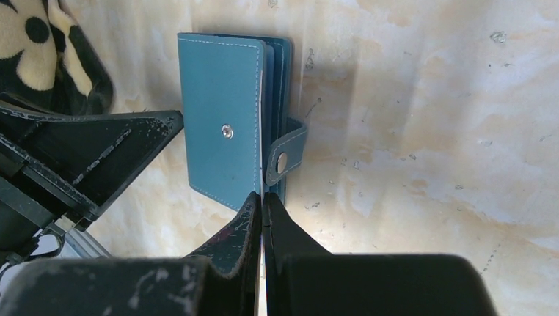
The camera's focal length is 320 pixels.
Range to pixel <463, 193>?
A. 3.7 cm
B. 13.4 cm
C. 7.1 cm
B
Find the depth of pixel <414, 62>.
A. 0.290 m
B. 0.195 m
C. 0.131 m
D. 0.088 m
C
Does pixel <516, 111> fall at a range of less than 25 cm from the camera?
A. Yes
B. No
A
